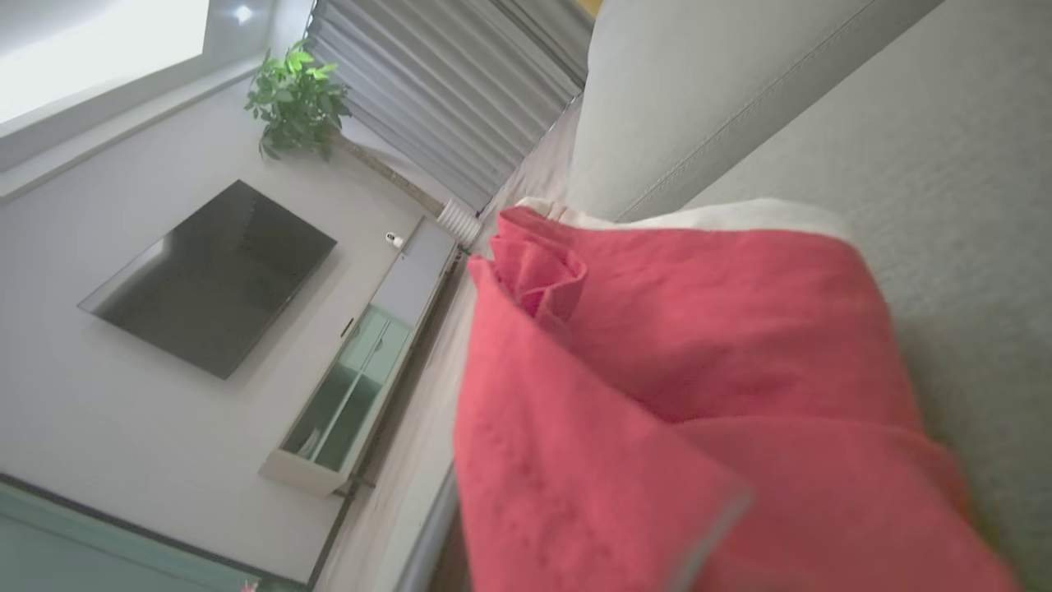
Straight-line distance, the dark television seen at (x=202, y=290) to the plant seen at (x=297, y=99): 1.61 m.
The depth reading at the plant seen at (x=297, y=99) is 2.87 m.
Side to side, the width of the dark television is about 0.74 m.
